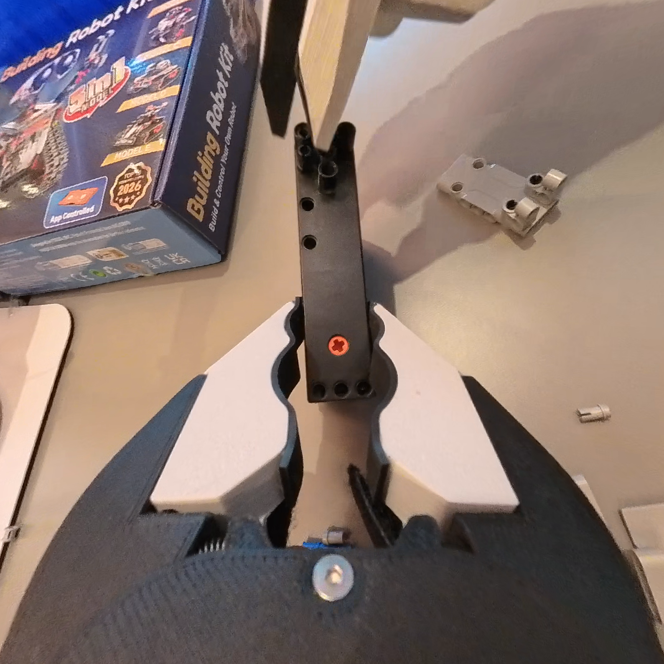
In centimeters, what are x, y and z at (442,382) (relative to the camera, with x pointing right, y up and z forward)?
(3.0, -1.4, 9.0)

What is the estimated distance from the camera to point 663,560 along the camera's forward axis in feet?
0.34

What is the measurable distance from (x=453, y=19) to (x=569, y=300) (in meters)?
0.12

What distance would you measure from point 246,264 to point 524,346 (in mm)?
172

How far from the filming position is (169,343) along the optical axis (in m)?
0.23

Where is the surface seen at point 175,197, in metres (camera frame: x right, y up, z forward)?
(-0.088, 0.075, 0.195)

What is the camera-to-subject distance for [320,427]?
176mm

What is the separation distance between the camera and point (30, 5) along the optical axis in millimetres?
302

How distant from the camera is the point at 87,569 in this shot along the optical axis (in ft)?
0.17

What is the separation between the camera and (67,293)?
0.29 metres

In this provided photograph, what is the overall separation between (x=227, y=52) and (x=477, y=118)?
0.18 metres

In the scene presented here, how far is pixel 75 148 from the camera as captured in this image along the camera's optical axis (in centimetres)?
23.4

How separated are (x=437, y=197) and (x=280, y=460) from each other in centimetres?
17.6

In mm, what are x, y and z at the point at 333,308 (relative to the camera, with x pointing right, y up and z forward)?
(1, 8, 127)

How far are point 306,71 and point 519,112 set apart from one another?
0.14m

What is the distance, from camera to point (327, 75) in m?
0.11

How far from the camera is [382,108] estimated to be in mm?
228

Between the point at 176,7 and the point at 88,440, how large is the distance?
30.8 centimetres
